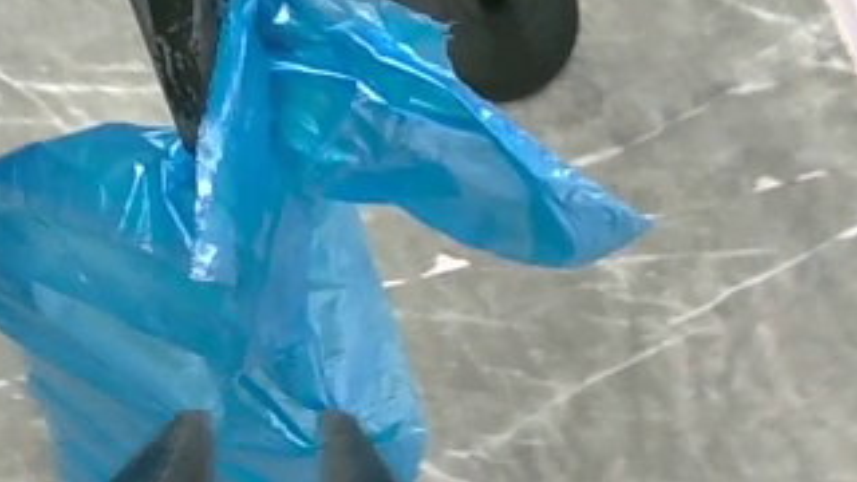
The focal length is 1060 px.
The approach depth from the fingertips to the crinkled bag at (164, 285) is about 0.027 m.
The crinkled bag at (164, 285) is positioned to the gripper's left.
